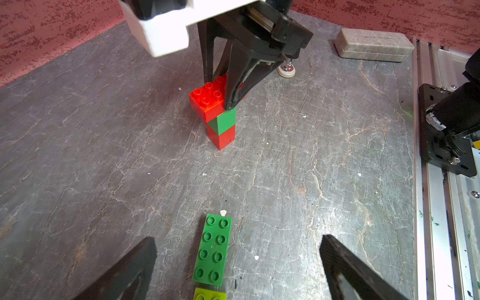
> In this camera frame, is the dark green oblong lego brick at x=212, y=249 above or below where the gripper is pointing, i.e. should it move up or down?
down
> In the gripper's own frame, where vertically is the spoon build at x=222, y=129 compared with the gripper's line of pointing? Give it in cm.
up: 0.4 cm
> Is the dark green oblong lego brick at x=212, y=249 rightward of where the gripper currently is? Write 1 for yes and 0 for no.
0
